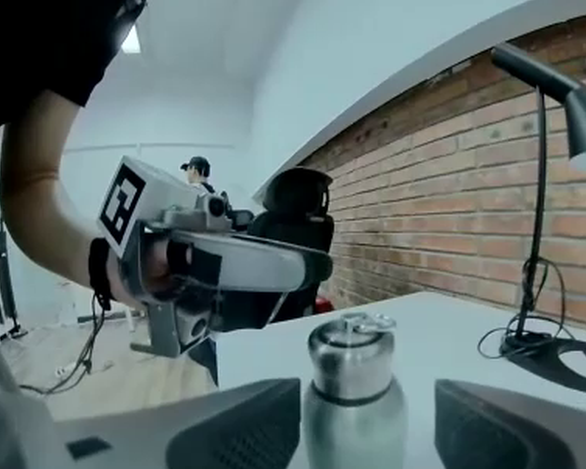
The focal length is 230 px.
1. If I drew a straight line from the spot at pixel (x=202, y=78) to the cup at (x=353, y=427), how long would it be in inches?
approx. 164.0 inches
2. what depth is the cup at (x=353, y=427) at
In inches, please.
approx. 4.0 inches
3. please estimate depth for the spot at pixel (x=300, y=52)
In inches, please.
approx. 56.6 inches
4. If I'm looking through this camera, how far away is the spot at pixel (x=204, y=263) in inches?
approx. 6.0 inches
5. Please compare the spot at pixel (x=202, y=78) and the spot at pixel (x=345, y=269) and say which is nearer to the camera.
the spot at pixel (x=345, y=269)
6. Estimate depth: the spot at pixel (x=185, y=137). In inches, please.
approx. 123.8 inches
7. Please identify which of the spot at pixel (x=347, y=230) and the spot at pixel (x=436, y=168) is nearest the camera.
the spot at pixel (x=436, y=168)
